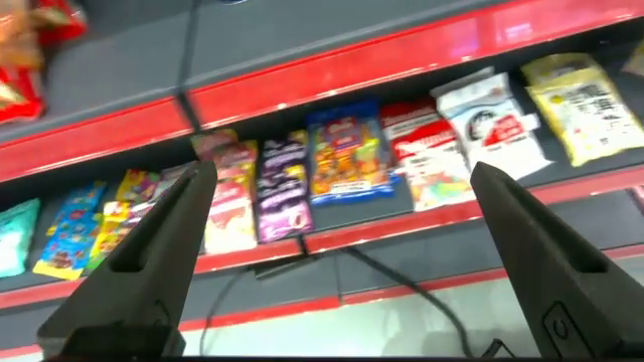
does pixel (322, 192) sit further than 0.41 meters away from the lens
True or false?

true

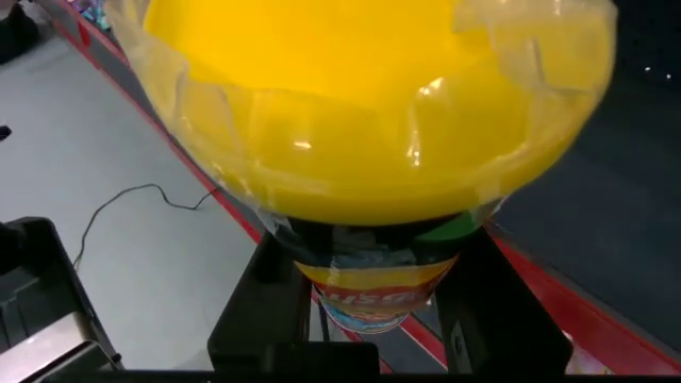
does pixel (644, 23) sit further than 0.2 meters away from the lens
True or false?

true

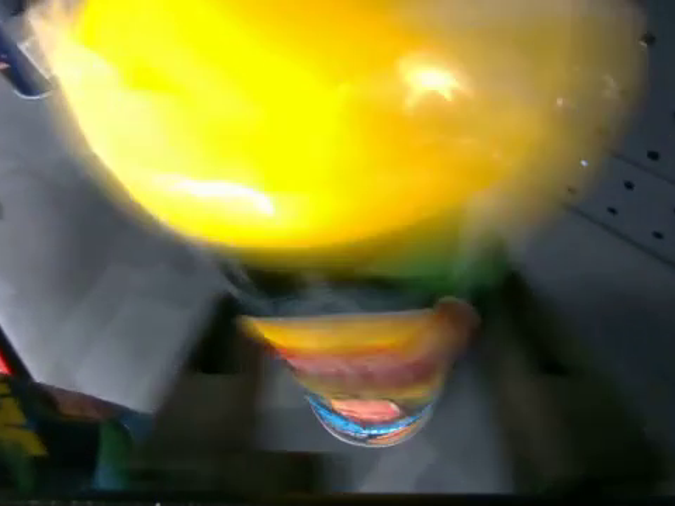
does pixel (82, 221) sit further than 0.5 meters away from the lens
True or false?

false

